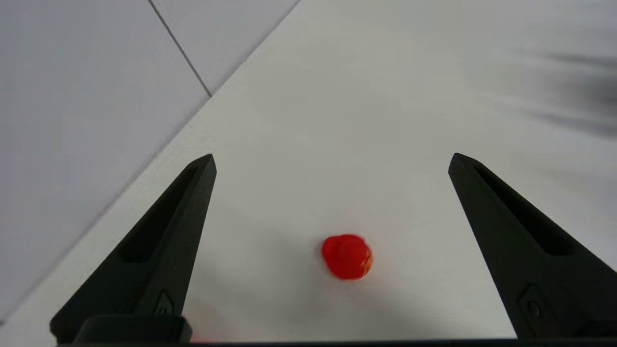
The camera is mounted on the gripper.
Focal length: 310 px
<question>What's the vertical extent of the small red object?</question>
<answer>Its top is 3.9 cm up.</answer>
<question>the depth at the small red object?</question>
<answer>Around 28.9 cm.</answer>
